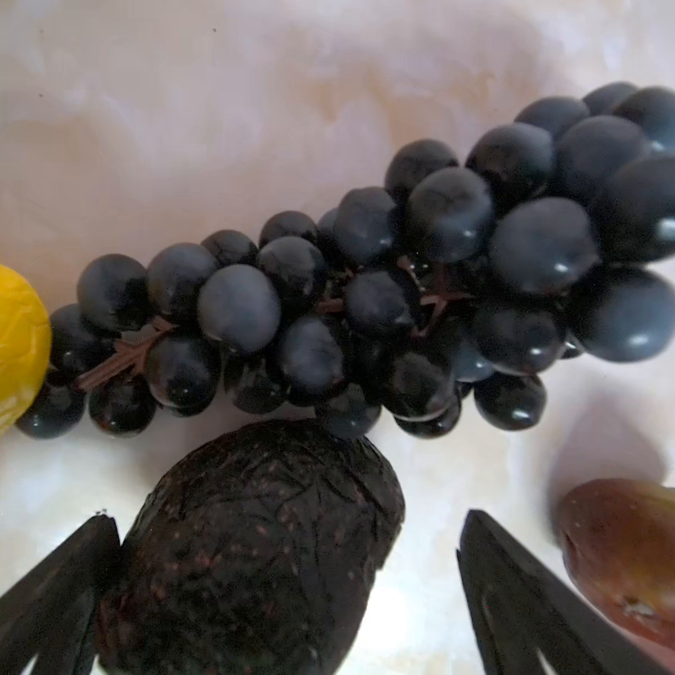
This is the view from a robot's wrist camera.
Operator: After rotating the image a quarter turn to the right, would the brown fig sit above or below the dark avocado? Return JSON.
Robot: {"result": "below"}
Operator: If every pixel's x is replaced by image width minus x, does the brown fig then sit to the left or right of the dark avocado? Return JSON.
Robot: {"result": "left"}
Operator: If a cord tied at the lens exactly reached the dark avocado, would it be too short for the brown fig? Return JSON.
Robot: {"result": "yes"}
